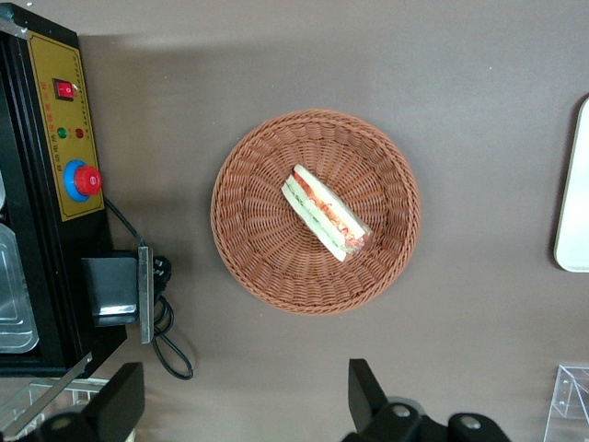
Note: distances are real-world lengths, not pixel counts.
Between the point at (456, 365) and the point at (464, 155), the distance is 35.0 cm.
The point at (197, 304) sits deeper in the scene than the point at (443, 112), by 9.4 cm.
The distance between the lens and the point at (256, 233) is 55.4 cm.
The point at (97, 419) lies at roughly 10.6 cm from the camera.
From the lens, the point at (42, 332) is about 44.8 cm away.
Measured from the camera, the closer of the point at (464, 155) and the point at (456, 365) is the point at (464, 155).
